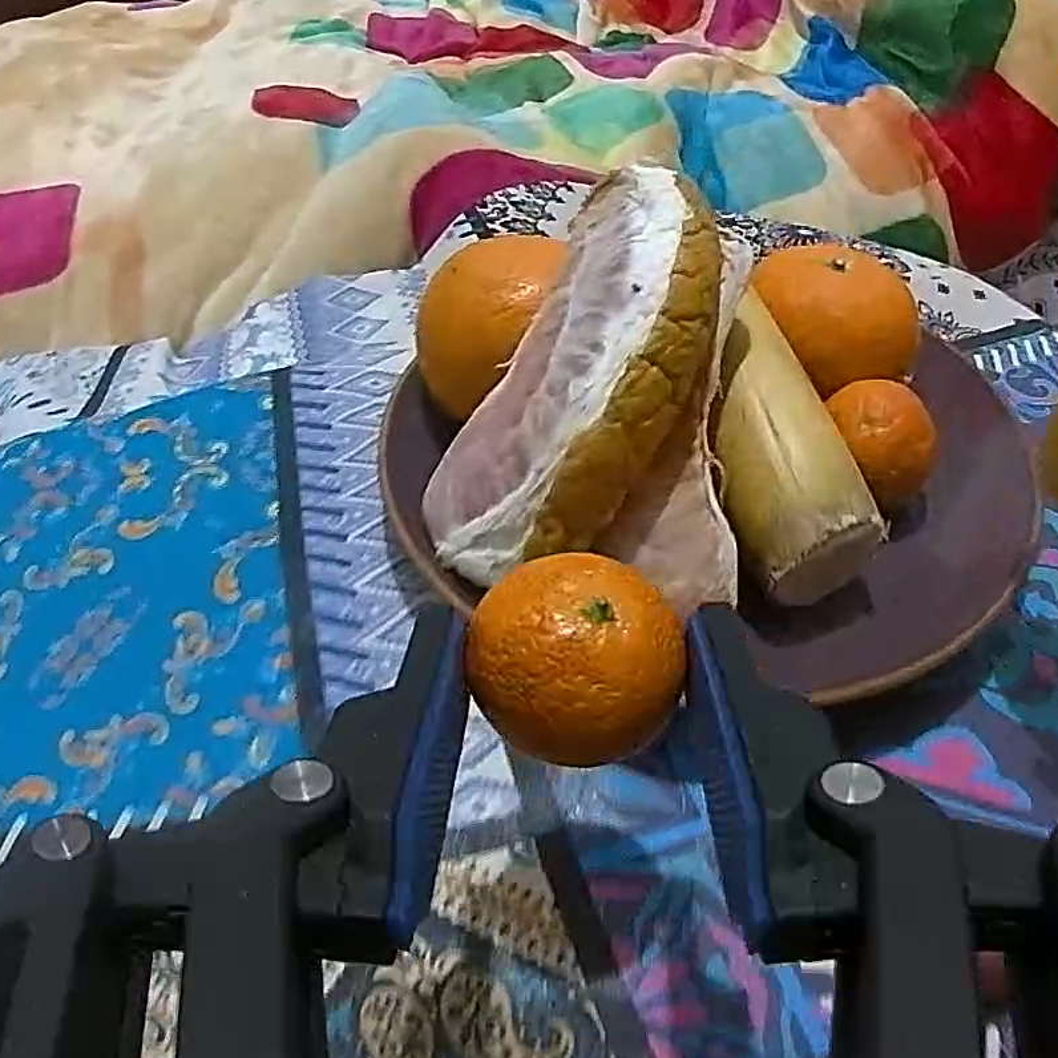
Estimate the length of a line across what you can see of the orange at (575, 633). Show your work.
Real span: about 3.1 cm
Edge pixels: (575, 553), (575, 766)
Span in pixels = 766 - 553 = 213 px
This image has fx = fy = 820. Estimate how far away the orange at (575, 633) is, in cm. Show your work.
Distance from the camera = focal length * real span / span in pixels = 820 * 3.1 / 213 = 11.9 cm
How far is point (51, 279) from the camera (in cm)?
40.9
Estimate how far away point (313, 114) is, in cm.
54.3
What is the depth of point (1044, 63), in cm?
54.4
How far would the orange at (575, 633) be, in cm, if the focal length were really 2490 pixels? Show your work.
Distance from the camera = focal length * real span / span in pixels = 2490 * 3.1 / 213 = 36.2 cm
